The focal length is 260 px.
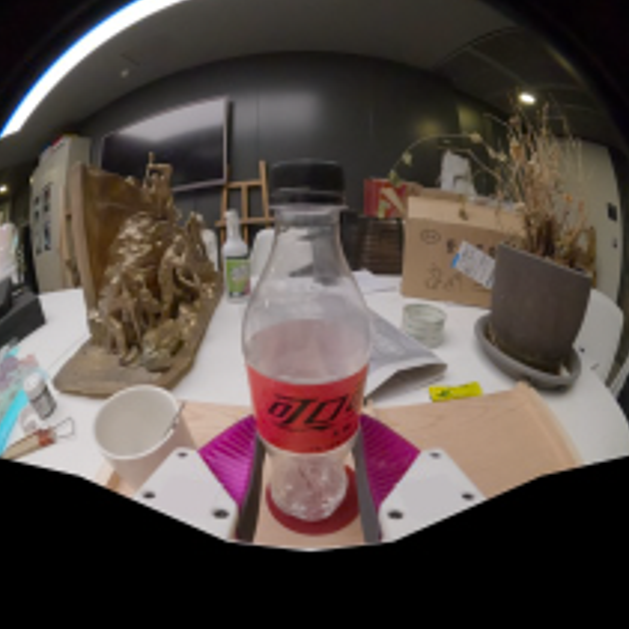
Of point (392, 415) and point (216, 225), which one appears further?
point (216, 225)

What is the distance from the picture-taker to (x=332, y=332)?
8.4 cm

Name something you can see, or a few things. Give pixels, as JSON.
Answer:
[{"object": "table", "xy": [591, 424]}]

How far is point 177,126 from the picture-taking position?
161.9 cm

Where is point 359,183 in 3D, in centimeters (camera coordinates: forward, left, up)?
(206.7, -39.6, 115.4)

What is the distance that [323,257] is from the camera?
0.086 meters

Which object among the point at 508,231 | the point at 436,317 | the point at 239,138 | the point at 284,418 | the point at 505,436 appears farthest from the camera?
the point at 239,138

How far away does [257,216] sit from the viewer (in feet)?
6.903

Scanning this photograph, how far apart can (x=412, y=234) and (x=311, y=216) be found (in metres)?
0.605

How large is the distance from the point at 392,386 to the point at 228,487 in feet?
1.003

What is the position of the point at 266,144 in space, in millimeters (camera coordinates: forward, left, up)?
(1870, 407, 1465)

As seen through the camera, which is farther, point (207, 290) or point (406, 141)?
point (406, 141)

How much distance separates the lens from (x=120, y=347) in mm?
310

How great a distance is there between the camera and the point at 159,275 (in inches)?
16.55

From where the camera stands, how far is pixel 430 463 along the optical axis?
0.279 ft

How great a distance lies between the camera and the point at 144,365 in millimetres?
310

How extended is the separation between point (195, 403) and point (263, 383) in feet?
0.891

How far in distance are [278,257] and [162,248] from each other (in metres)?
0.458
